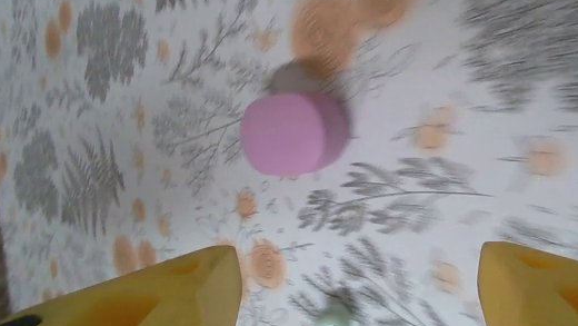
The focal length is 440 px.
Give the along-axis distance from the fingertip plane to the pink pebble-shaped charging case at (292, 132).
112 mm
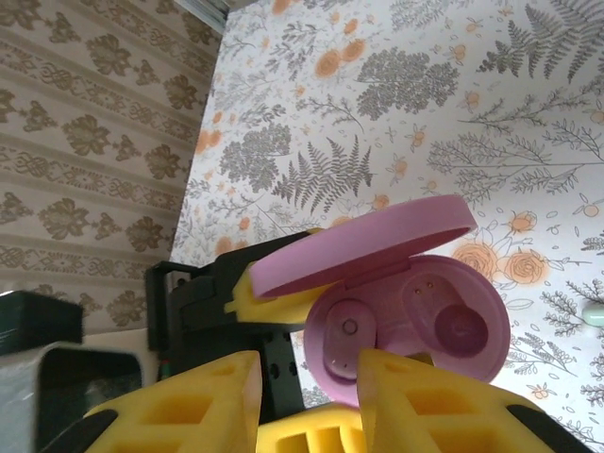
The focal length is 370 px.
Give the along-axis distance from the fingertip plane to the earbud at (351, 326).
16 mm
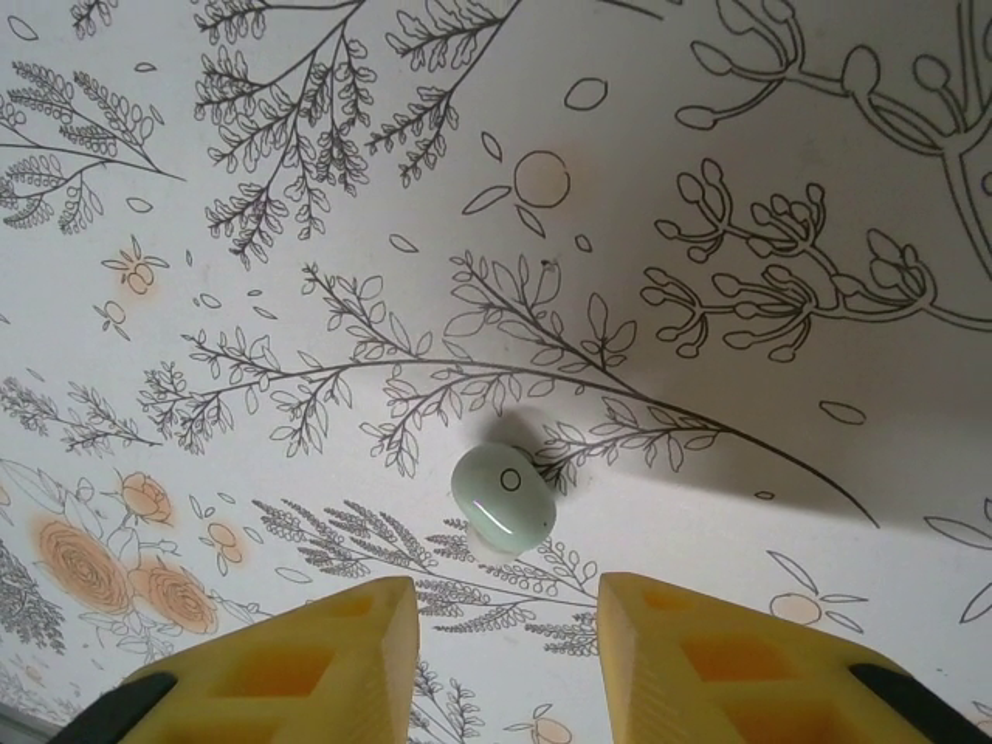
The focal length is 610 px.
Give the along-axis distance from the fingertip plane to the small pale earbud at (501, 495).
19 mm
